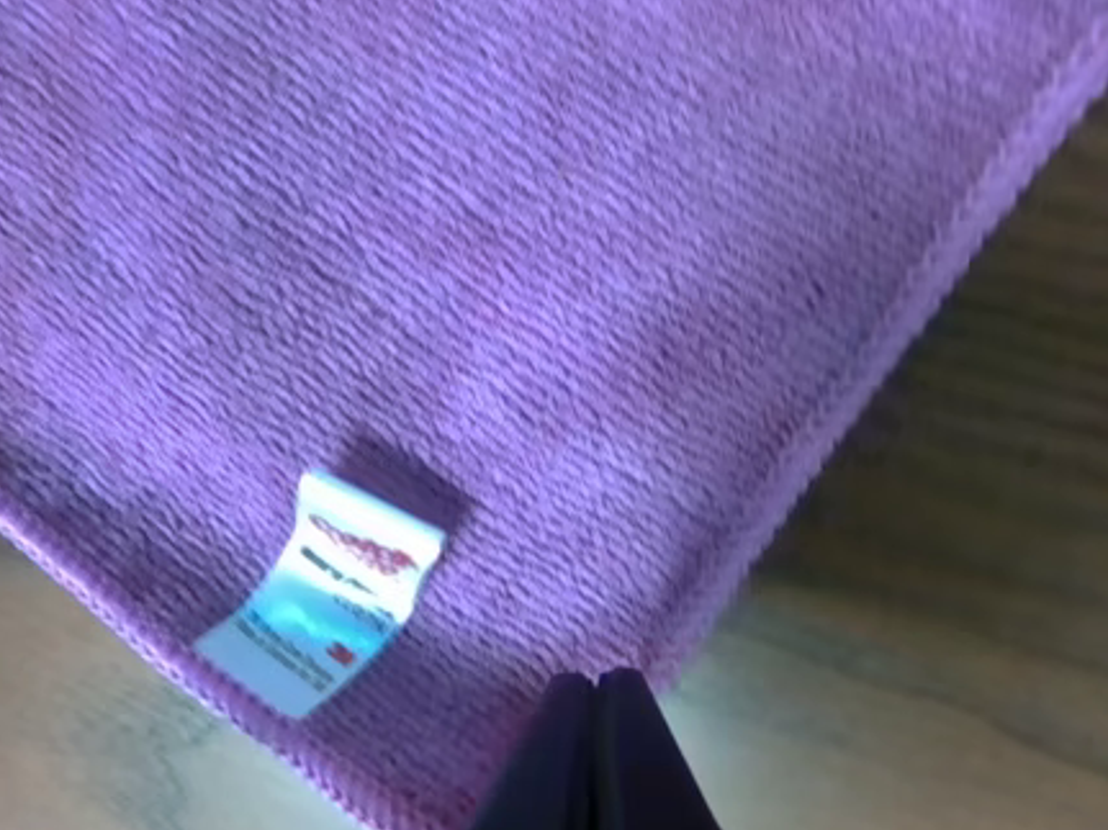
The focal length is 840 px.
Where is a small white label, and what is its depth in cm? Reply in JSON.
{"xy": [327, 607], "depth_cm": 12.2}
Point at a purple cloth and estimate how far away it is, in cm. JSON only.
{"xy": [492, 242], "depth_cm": 11.0}
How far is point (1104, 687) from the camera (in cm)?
10.9
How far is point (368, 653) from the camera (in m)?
0.121
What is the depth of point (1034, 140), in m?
0.097
